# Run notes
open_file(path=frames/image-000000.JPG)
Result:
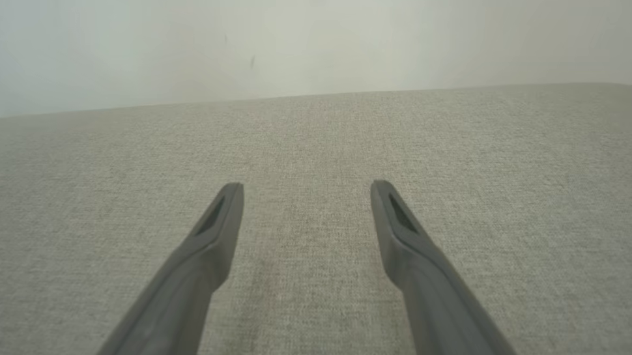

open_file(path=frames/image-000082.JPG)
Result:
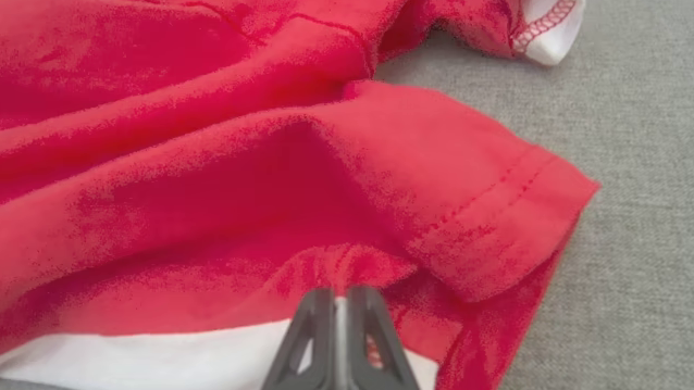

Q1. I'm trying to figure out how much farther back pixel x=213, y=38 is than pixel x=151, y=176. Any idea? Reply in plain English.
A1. Pixel x=213, y=38 sits 0.049 m further back.

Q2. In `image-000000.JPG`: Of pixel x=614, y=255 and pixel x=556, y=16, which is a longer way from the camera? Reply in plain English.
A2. Pixel x=556, y=16 sits farther back.

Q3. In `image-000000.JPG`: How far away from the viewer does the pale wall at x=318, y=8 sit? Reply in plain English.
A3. Depth: 0.431 m.

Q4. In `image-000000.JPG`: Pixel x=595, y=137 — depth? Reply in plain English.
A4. Pixel x=595, y=137 sits about 0.216 m away.

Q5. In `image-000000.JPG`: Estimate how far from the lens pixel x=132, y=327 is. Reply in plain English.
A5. The depth is 0.061 m.

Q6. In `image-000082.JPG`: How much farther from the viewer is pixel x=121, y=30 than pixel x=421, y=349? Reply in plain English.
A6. 0.060 m more distance.

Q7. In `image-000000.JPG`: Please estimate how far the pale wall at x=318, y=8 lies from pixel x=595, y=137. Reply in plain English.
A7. Best guess: 0.351 m.

